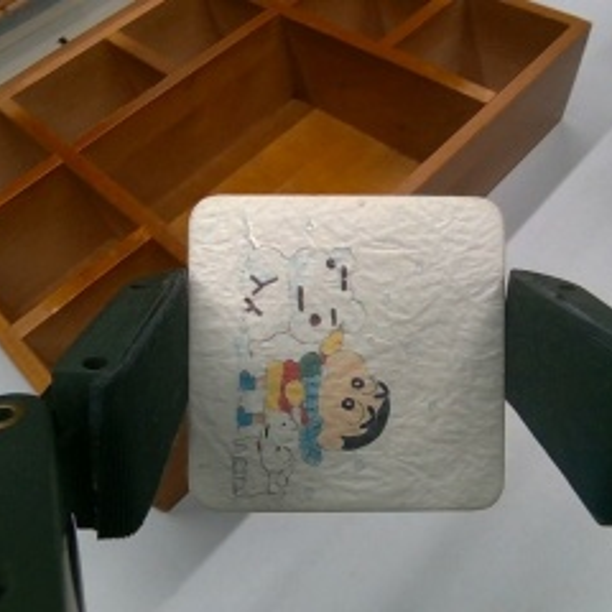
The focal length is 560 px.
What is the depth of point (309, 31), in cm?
26.1
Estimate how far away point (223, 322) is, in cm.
9.2
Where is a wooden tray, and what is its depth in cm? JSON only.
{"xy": [210, 95], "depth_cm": 26.4}
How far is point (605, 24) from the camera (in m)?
0.313
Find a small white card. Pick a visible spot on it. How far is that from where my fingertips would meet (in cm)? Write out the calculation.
Where the fingertips would meet: pixel (360, 316), depth ≈ 11.2 cm
Small white card: pixel (345, 409), depth ≈ 9.2 cm
Forward = object depth - fingertip depth = 9.2 - 11.2 = -2.0 cm
Right of the fingertips ≈ -0.4 cm
Down from the fingertips ≈ 1.5 cm
Total distance = √(forward² + right² + down²) = √((-2.0)² + (-0.4)² + 1.5²) = 2.5 cm
